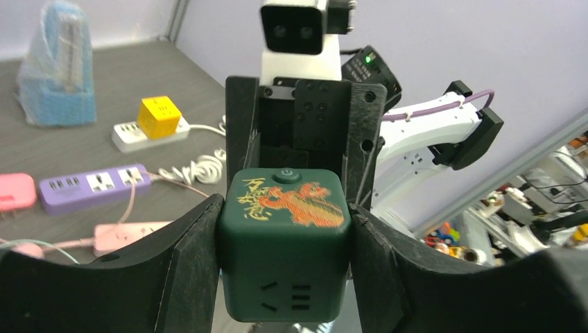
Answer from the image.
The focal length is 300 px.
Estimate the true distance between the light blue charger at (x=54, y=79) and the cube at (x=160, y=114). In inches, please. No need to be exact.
7 inches
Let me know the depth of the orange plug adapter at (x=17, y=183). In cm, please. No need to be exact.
45 centimetres
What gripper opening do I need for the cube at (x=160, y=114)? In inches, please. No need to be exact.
4 inches
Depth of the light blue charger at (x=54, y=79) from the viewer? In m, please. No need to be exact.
0.51 metres
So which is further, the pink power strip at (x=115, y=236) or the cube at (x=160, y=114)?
the cube
